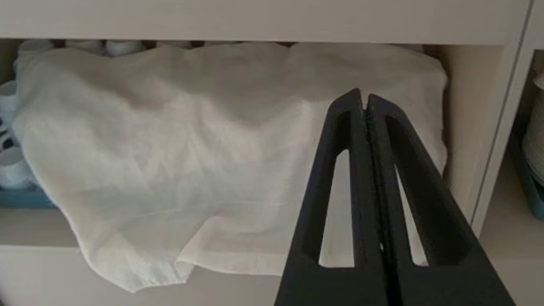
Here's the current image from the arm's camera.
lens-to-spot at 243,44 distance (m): 0.923
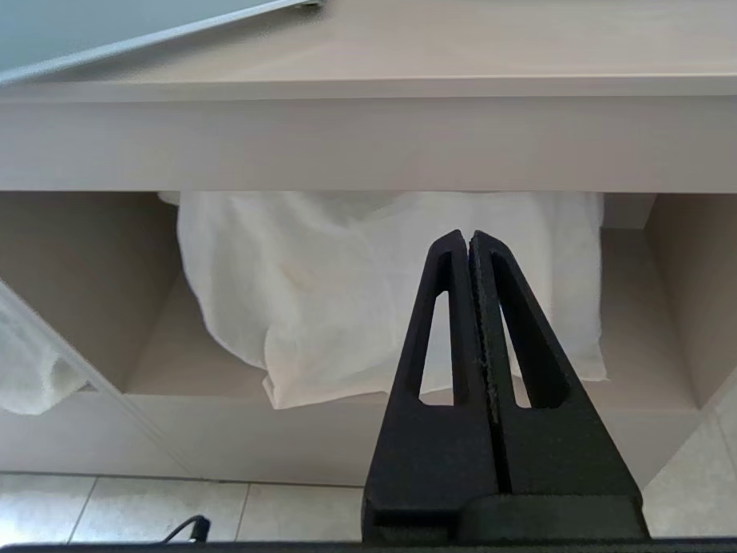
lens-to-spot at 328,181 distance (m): 0.419
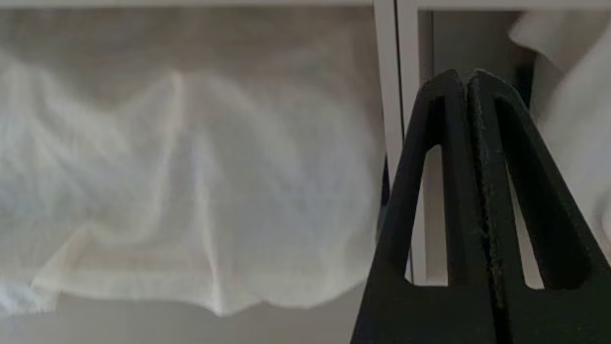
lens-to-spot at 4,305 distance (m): 0.902
